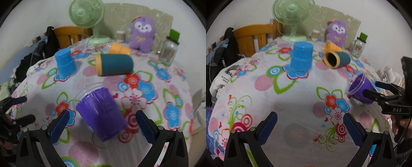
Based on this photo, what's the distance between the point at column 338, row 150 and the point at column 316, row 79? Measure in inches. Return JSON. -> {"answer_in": 7.3}
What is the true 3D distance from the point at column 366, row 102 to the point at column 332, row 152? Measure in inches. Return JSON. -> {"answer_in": 6.3}
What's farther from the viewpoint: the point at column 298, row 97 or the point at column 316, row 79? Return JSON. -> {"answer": "point at column 316, row 79"}
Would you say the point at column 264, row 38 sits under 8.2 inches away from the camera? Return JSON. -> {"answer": false}
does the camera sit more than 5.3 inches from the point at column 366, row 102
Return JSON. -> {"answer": true}
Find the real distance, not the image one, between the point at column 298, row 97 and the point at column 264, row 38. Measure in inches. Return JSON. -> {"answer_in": 25.2}
